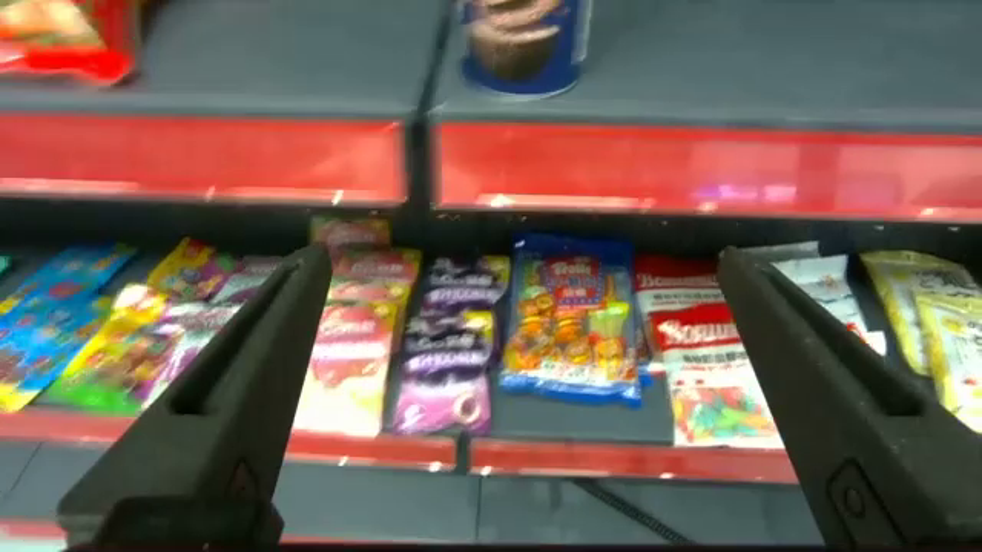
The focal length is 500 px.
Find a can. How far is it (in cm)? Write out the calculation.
Pixel: (527, 32)
Edges: (467, 49), (585, 49)
Apparent size = 585 - 467 = 118 px
Physical size ~ 5.7 cm
Depth = focal length * physical size / apparent size = 500 * 5.7 / 118 = 24.2 cm
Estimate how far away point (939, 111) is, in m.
0.234
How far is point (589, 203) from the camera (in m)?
0.249
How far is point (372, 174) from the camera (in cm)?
25.4
